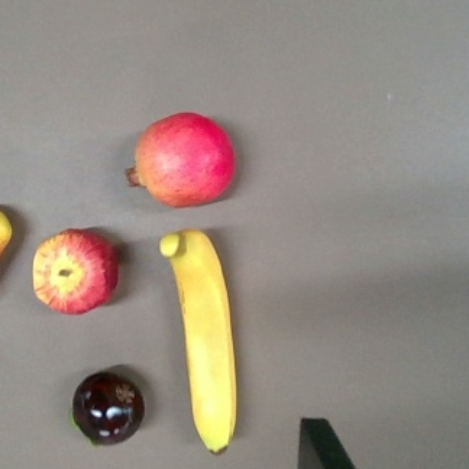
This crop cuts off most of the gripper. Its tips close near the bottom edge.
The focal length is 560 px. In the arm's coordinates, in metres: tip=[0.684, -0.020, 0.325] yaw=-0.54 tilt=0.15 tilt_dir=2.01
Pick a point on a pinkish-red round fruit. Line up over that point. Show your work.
Pinkish-red round fruit: pixel (184, 159)
Where the gripper would land: (201, 311)
Error right in the image ≈ -0.009 m
Error up in the image ≈ 0.117 m
Image right, in the arm's axes = (cos(yaw), sin(yaw)) = (cos(-0.54), sin(-0.54)) = (0.858, -0.514)
Image up, in the arm's axes = (-sin(yaw), cos(yaw)) = (0.514, 0.858)
Move = error right × image right + error up × image up = -0.009 × (0.858, -0.514) + 0.117 × (0.514, 0.858) = (0.052, 0.105) m
New position = tip + move = (0.684, -0.020) + (0.052, 0.105) = (0.736, 0.085) m
Length of the move = √(0.052² + 0.105²) = 0.117 m
Lined up to begin with (within 0.02 m)? 0.117 ≥ 0.02, so no
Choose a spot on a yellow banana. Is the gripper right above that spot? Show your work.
Yellow banana: pixel (203, 337)
Where the gripper would land: (201, 311)
Error right in the image ≈ 0.002 m
Error up in the image ≈ -0.020 m
Image right, in the arm's axes = (cos(yaw), sin(yaw)) = (cos(-0.54), sin(-0.54)) = (0.858, -0.514)
Image up, in the arm's axes = (-sin(yaw), cos(yaw)) = (0.514, 0.858)
Move = error right × image right + error up × image up = 0.002 × (0.858, -0.514) + (-0.020) × (0.514, 0.858) = (-0.009, -0.018) m
New position = tip + move = (0.684, -0.020) + (-0.009, -0.018) = (0.675, -0.038) m
Length of the move = √((-0.009)² + (-0.018)²) = 0.02012 m
Lined up (within 0.02 m)? 0.02012 ≥ 0.02, so no
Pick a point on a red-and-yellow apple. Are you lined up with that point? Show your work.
Red-and-yellow apple: pixel (74, 271)
Where the gripper would land: (201, 311)
Error right in the image ≈ -0.096 m
Error up in the image ≈ 0.034 m
Image right, in the arm's axes = (cos(yaw), sin(yaw)) = (cos(-0.54), sin(-0.54)) = (0.858, -0.514)
Image up, in the arm's axes = (-sin(yaw), cos(yaw)) = (0.514, 0.858)
Move = error right × image right + error up × image up = -0.096 × (0.858, -0.514) + 0.034 × (0.514, 0.858) = (-0.065, 0.079) m
New position = tip + move = (0.684, -0.020) + (-0.065, 0.079) = (0.619, 0.059) m
Length of the move = √((-0.065)² + 0.079²) = 0.102 m
Lined up (within 0.02 m)? 0.102 ≥ 0.02, so no
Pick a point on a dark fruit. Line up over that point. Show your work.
Dark fruit: pixel (107, 406)
Where the gripper would land: (201, 311)
Error right in the image ≈ -0.077 m
Error up in the image ≈ -0.076 m
Image right, in the arm's axes = (cos(yaw), sin(yaw)) = (cos(-0.54), sin(-0.54)) = (0.858, -0.514)
Image up, in the arm's axes = (-sin(yaw), cos(yaw)) = (0.514, 0.858)
Move = error right × image right + error up × image up = -0.077 × (0.858, -0.514) + (-0.076) × (0.514, 0.858) = (-0.105, -0.026) m
New position = tip + move = (0.684, -0.020) + (-0.105, -0.026) = (0.579, -0.046) m
Length of the move = √((-0.105)² + (-0.026)²) = 0.108 m
Lined up to begin with (within 0.02 m)? 0.108 ≥ 0.02, so no
